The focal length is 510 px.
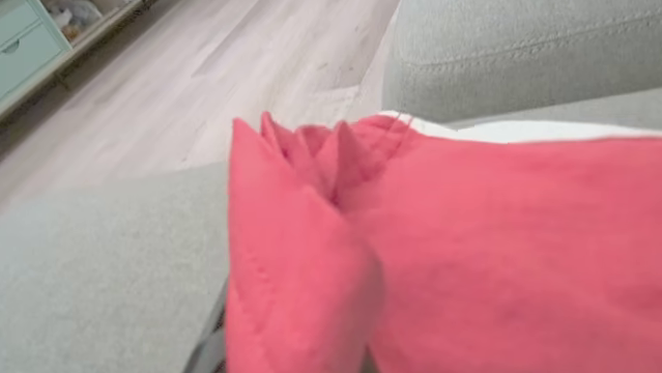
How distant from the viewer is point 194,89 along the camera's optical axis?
1.62 meters

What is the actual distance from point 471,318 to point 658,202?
0.07 m

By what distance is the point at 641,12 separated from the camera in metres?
0.39

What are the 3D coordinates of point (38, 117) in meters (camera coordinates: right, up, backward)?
(-1.254, 0.299, -2.091)

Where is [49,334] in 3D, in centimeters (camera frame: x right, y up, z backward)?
(-15.6, -8.2, -26.5)

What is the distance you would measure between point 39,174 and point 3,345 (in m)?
1.51

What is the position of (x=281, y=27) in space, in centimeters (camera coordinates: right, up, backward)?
(-17.0, 53.4, -174.1)

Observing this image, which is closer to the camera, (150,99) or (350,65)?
(350,65)

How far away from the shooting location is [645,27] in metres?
0.39

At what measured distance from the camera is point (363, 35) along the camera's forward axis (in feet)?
4.69

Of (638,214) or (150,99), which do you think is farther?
(150,99)

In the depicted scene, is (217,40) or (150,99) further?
(217,40)

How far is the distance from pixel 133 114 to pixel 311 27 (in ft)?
2.12

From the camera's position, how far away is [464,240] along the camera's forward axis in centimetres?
16.8

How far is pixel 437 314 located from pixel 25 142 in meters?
2.15

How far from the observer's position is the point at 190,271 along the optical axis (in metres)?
0.26

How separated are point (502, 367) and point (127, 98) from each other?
6.170 ft

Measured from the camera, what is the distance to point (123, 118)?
5.448ft

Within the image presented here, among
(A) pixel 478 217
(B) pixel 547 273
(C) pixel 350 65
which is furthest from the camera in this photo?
(C) pixel 350 65

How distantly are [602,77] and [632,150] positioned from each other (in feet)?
0.80

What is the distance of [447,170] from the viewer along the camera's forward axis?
0.20 metres

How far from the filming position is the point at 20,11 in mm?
1916

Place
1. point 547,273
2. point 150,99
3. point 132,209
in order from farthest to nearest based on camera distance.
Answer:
1. point 150,99
2. point 132,209
3. point 547,273
